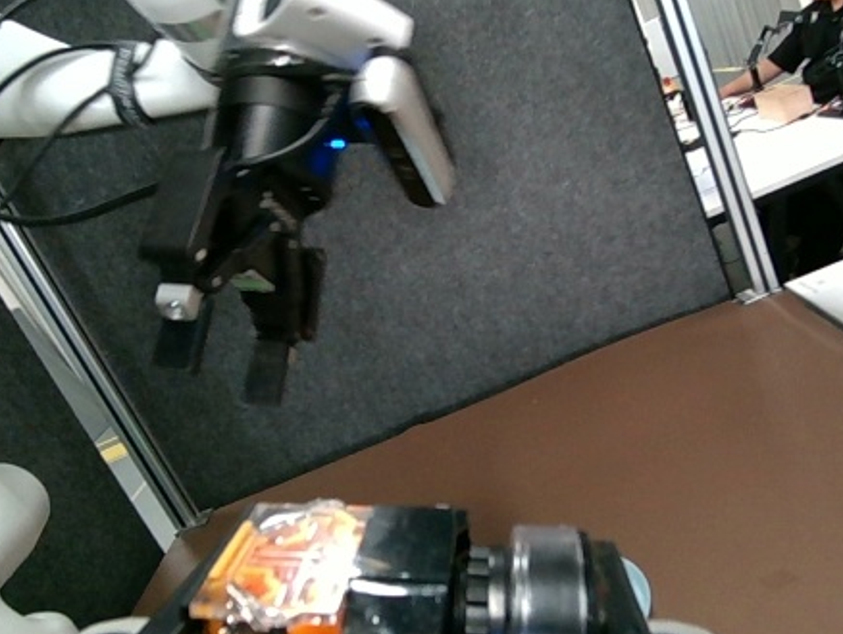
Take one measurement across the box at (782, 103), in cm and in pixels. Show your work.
Actual size ≈ 19.9 cm
Endpoints: (756, 110), (810, 97)
Apparent size = √((810 − 756)² + (110 − 97)²) = 56 px
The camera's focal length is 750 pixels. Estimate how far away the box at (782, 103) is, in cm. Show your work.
Distance from the camera = focal length × actual size / apparent size = 750 × 19.9 / 56 = 266.5 cm
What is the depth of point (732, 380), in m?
1.109
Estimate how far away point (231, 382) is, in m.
1.417
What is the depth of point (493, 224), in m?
1.362
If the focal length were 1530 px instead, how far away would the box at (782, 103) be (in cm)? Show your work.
Distance from the camera = focal length × actual size / apparent size = 1530 × 19.9 / 56 = 543.7 cm
